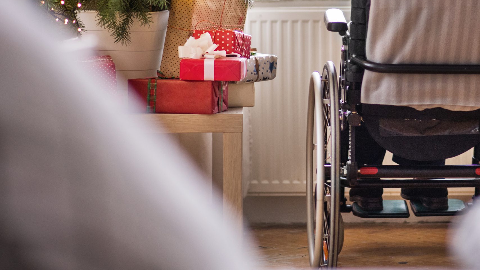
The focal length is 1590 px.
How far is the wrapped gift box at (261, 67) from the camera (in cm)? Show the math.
Endpoints: (241, 81), (277, 56)
Physical span ≈ 12.0 cm
Span in pixels = √((277 - 241)² + (81 - 56)²) = 44 px
Depth = focal length · physical span / span in pixels = 1590 · 12.0 / 44 = 433.6 cm
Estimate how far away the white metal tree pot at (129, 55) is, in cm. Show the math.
Endpoints: (78, 15), (169, 15)
Physical span ≈ 24.4 cm
Span in pixels = 169 - 78 = 91 px
Depth = focal length · physical span / span in pixels = 1590 · 24.4 / 91 = 426.3 cm
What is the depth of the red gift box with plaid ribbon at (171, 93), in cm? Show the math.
Endpoints: (130, 93), (228, 94)
Physical span ≈ 26.1 cm
Span in pixels = √((228 - 130)² + (94 - 93)²) = 98 px
Depth = focal length · physical span / span in pixels = 1590 · 26.1 / 98 = 423.5 cm
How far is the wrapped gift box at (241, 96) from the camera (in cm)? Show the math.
Endpoints: (228, 94), (254, 94)
Physical span ≈ 7.3 cm
Span in pixels = 254 - 228 = 26 px
Depth = focal length · physical span / span in pixels = 1590 · 7.3 / 26 = 446.4 cm
